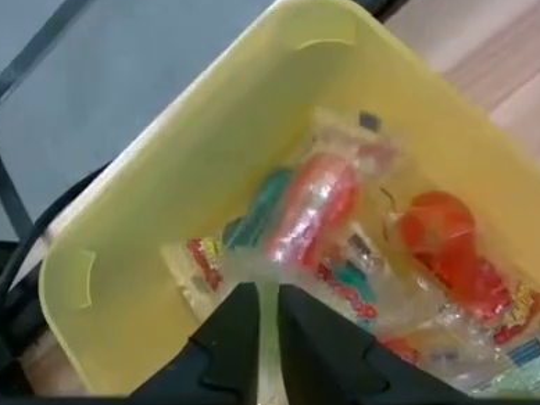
1. how far away is the point at (275, 54) from the camera in this shot
Measure in centimeters.
~12.8 cm
2. Give me the depth of the point at (238, 18). Measure in centimeters.
~113.6 cm
3. Compute the depth of the point at (249, 179) in camera coordinates. Measure in centimeters.
~17.9 cm
4. Report the depth value at the point at (428, 226). Measure in centimeters.
~15.8 cm
5. how far away is the point at (90, 7) from the camera in this shot
Measure in centimeters.
~129.5 cm
